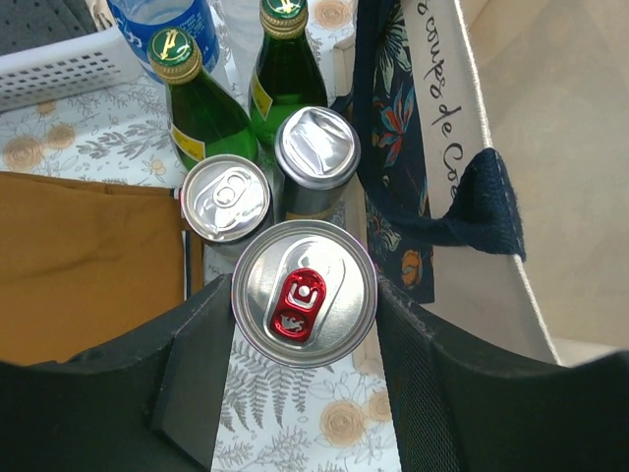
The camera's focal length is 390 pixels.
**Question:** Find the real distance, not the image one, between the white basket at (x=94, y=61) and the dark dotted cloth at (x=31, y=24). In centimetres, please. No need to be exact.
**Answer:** Approx. 7 cm.

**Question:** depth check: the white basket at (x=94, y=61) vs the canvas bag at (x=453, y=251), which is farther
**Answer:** The white basket.

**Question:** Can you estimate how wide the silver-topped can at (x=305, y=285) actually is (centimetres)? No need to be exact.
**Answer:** Approx. 5 cm.

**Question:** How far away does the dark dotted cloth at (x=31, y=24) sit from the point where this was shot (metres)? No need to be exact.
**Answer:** Approx. 0.35 m.

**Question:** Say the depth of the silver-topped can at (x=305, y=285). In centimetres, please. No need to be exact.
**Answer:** Approx. 13 cm.

